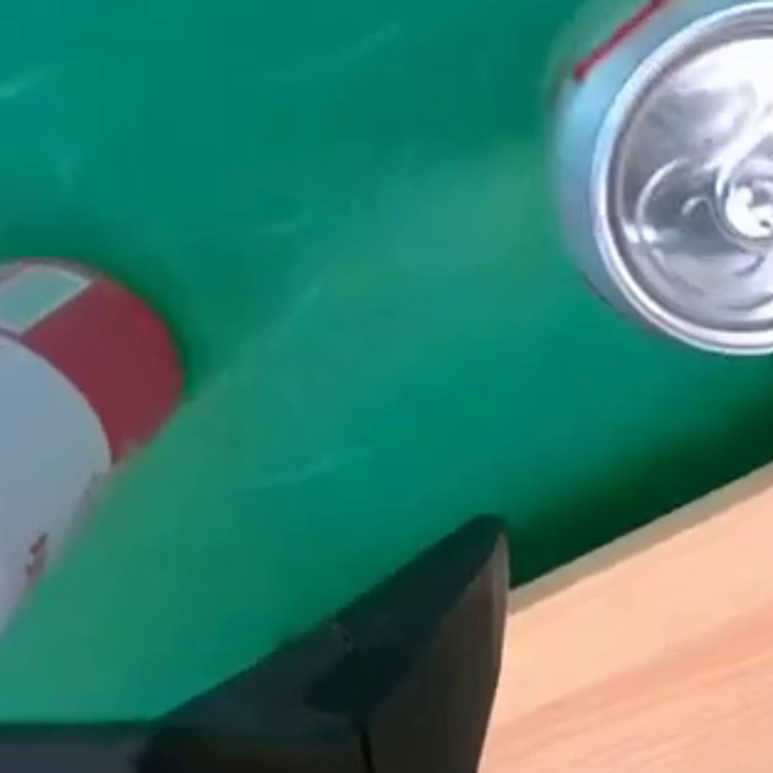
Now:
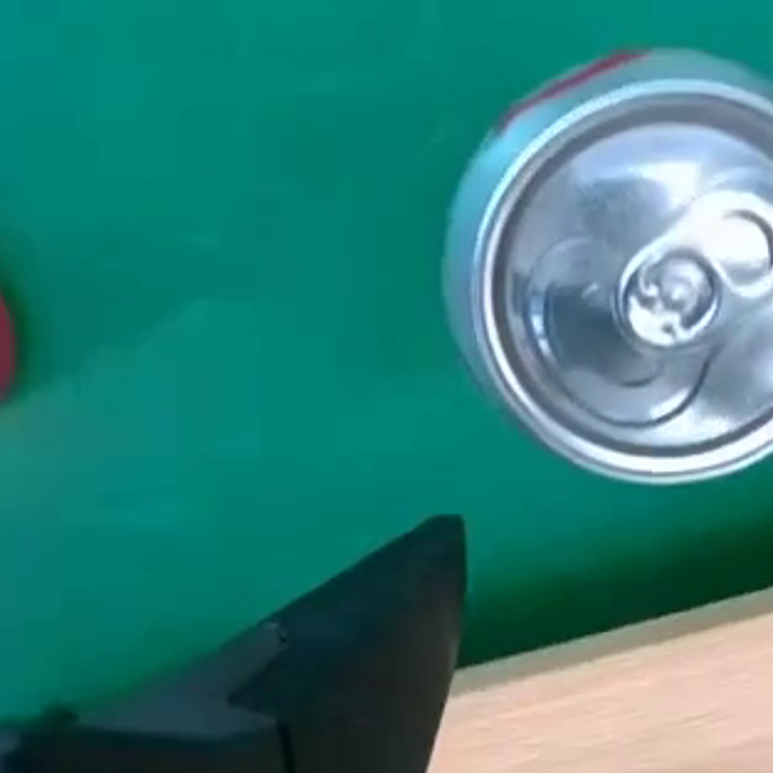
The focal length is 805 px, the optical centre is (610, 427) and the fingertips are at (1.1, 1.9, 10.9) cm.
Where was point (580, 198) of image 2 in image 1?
[668, 127]
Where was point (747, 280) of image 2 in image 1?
out of view
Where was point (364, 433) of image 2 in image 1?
[493, 356]
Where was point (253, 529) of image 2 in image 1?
[413, 461]
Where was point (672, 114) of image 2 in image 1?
[734, 34]
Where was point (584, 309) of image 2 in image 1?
[688, 222]
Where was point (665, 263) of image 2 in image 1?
[751, 166]
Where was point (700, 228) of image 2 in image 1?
out of view
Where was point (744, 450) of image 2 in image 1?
out of view
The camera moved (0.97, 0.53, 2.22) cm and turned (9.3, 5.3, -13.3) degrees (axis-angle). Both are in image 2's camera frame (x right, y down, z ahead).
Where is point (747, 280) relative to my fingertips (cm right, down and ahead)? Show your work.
In image 1: out of view, so can't triangulate
Depth by eye ≈ 11.4 cm
Right of the camera = (x - centre x) · depth / focal length = (747 - 610) · 11.4 / 805 = 1.9 cm
Down from the camera = (y - centre y) · depth / focal length = (280 - 427) · 11.4 / 805 = -2.1 cm
From the fingertips = (right, down, depth) - fingertips = (1.9, -2.1, 11.4) - (1.1, 1.9, 10.9) = (0.8, -4.0, 0.5) cm
Would closing now pinch that exact spot? no
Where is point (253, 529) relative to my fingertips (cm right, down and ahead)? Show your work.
In image 1: (413, 461)
Lens distortion: small
Corrected for the turn = (413, 461) rotated by (-9.3, -5.3, 13.3) degrees = (311, 538)
Shift in x = 311 - 253 = 58 px
Pixels from centre = 311 - 610 = -299 px
Depth = (focal length · move right - pixels from centre · move ahead) / shift = (805 · 0.97 - (-299) · 2.22) / 58 = (780.85 - (-663.78)) / 58 = 1444.63 / 58 = 24.9 cm
Right of the camera = (x - centre x) · depth / focal length = (253 - 610) · 24.9 / 805 = -11.0 cm
Down from the camera = (y - centre y) · depth / focal length = (529 - 427) · 24.9 / 805 = 3.2 cm
From the fingertips = (right, down, depth) - fingertips = (-11.0, 3.2, 24.9) - (1.1, 1.9, 10.9) = (-12.1, 1.3, 14.0) cm
Would closing now pinch that exact spot? no
